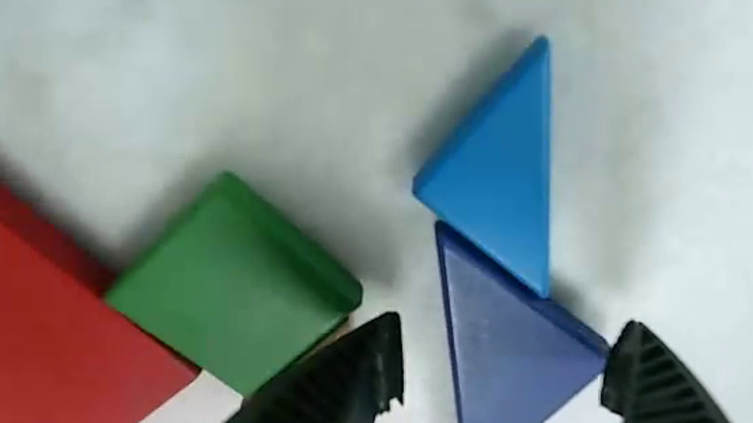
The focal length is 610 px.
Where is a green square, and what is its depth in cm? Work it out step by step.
Position in the image: (233, 282)
Endpoints: (185, 355), (294, 225)
Size in pixels = sqrt((294 - 185)^2 + (355 - 225)^2) = 170 px
Actual size ≈ 3.5 cm
Distance from the camera = focal length * actual size / size in pixels = 610 * 3.5 / 170 = 12.6 cm
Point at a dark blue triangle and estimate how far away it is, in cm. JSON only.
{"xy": [514, 358], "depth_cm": 13.2}
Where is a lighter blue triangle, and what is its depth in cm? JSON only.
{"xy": [500, 172], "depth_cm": 11.3}
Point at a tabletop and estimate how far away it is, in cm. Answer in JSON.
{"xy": [195, 52], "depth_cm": 10.5}
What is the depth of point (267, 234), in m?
0.12
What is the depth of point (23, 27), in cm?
10.1
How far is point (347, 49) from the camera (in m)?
0.11
